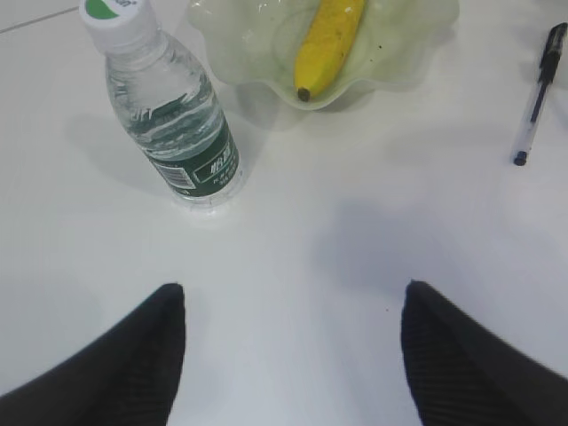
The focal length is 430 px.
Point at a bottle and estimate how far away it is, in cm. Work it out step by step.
Location: (172, 114)
Opposite edges: (116, 115), (207, 75)
Apparent span = √((207 - 116)² + (115 - 75)²) = 99 px
Real span ≈ 5.5 cm
Distance = focal length × real span / apparent span = 430 × 5.5 / 99 = 23.9 cm
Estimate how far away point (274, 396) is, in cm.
28.4
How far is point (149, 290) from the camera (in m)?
0.323
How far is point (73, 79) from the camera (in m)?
0.419
